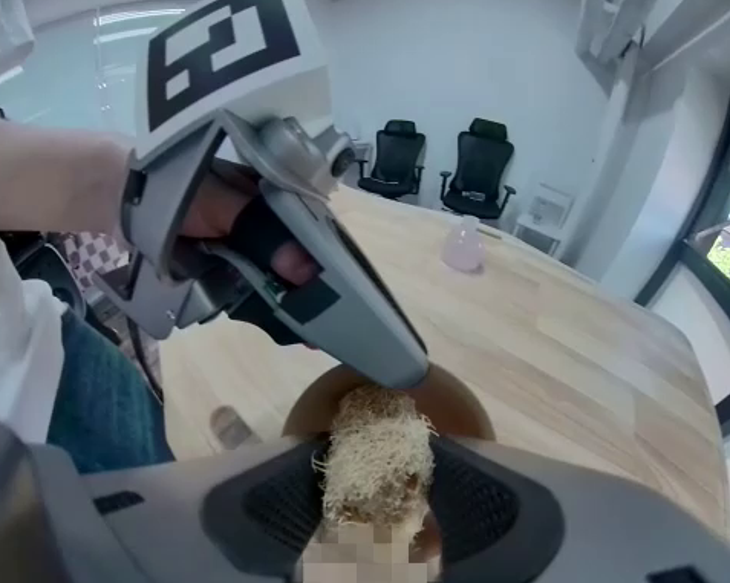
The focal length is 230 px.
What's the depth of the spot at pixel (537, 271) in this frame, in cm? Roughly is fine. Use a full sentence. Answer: The distance from the camera to the spot at pixel (537, 271) is 43 centimeters.
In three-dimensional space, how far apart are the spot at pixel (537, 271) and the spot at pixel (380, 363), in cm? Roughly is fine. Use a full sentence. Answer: The real-world distance between the spot at pixel (537, 271) and the spot at pixel (380, 363) is approximately 50 centimeters.
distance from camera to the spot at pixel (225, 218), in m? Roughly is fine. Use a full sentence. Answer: Looking through the camera, the spot at pixel (225, 218) is about 0.08 meters away.
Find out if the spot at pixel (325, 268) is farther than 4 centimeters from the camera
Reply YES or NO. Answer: YES
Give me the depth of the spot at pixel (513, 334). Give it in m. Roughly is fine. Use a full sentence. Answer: From where the picture was taken, the spot at pixel (513, 334) is about 0.28 meters away.
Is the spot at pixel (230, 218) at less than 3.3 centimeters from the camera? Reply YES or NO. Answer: NO
